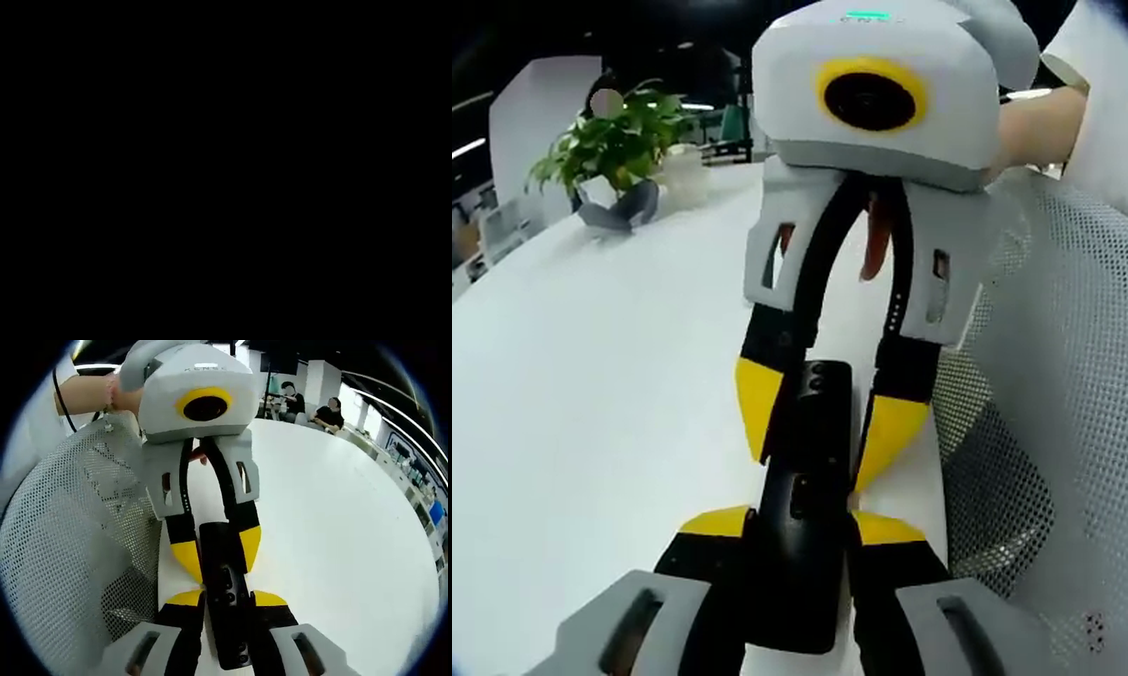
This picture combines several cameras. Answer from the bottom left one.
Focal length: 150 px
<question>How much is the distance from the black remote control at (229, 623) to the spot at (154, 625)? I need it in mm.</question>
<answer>73 mm</answer>
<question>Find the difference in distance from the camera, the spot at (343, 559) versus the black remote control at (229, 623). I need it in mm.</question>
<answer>53 mm</answer>
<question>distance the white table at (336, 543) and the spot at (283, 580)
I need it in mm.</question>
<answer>109 mm</answer>
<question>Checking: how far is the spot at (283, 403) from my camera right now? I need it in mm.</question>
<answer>1400 mm</answer>
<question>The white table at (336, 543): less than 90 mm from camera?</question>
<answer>nope</answer>
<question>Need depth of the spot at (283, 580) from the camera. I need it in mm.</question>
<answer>145 mm</answer>
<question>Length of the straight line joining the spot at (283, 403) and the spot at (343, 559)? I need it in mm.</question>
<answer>2091 mm</answer>
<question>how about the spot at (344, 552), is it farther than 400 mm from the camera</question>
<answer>nope</answer>
